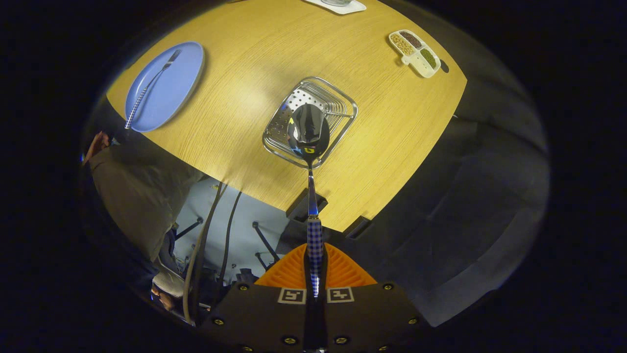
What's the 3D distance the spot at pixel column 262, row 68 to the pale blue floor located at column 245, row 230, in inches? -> About 55.2 inches.
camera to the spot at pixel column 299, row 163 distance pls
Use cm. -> About 29.0 centimeters.
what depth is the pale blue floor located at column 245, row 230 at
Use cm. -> About 126.4 centimeters.
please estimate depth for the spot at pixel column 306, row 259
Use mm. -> About 109 millimeters.
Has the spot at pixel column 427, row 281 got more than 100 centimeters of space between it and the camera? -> No.
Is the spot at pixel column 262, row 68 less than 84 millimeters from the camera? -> No.
